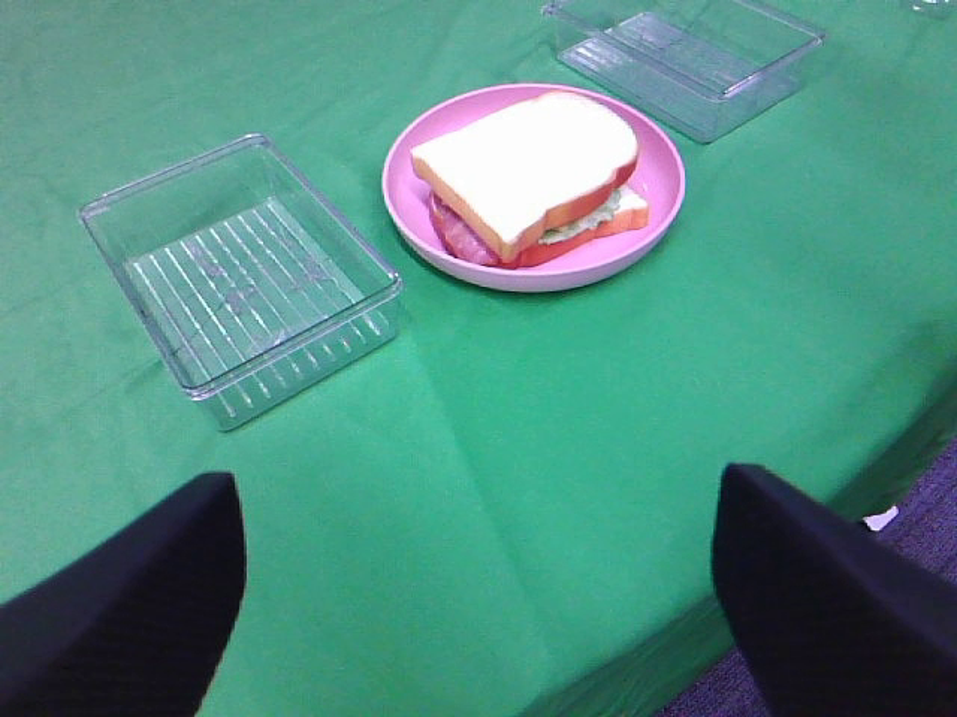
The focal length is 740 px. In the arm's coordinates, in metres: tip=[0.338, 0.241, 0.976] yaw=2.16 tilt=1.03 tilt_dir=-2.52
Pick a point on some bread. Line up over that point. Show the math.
Bread: pixel (543, 160)
Going straight down, the gripper lands: below the picture
Offset right in the picture ≈ 0.040 m
Offset up in the picture ≈ 0.341 m
Picture right, in the arm's axes = (cos(yaw), sin(yaw)) = (cos(2.16), sin(2.16)) = (-0.556, 0.831)
Picture up, in the arm's axes = (-sin(yaw), cos(yaw)) = (-0.831, -0.556)
Move = offset right × picture right + offset up × picture up = 0.040 × (-0.556, 0.831) + 0.341 × (-0.831, -0.556) = (-0.306, -0.156) m
Target = tip + move = (0.338, 0.241) + (-0.306, -0.156) = (0.032, 0.085) m
Length of the move = √((-0.306)² + (-0.156)²) = 0.343 m
Lined up already (within 0.02 m)? 0.343 ≥ 0.02, so no
